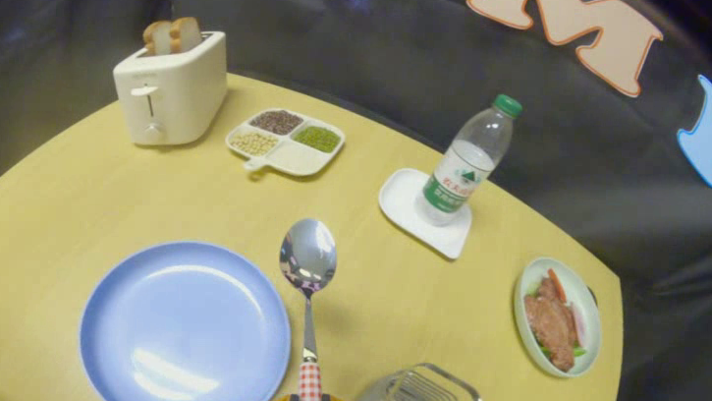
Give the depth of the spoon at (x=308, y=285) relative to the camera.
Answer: 0.191 m or so.
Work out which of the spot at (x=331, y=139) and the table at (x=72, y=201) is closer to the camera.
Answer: It looks like the table at (x=72, y=201) is nearer.
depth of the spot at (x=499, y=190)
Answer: 0.593 m or so.
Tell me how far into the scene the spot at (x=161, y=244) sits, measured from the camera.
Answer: Roughly 0.295 m from the viewpoint.
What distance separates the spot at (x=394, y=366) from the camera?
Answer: It's 0.291 m away.
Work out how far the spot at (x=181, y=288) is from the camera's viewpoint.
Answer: About 0.282 m.
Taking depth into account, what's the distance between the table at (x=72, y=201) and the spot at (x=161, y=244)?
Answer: ~0.214 m
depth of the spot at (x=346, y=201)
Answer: I'd say 0.451 m.
